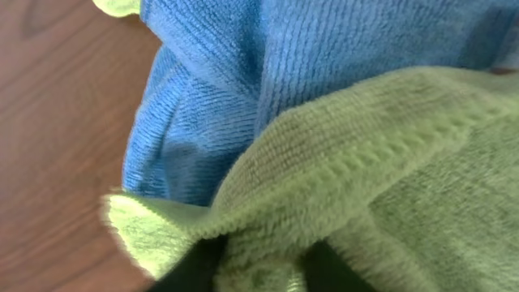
TCP approach distance the blue cloth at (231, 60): 42 mm
lateral correction for the blue cloth: left
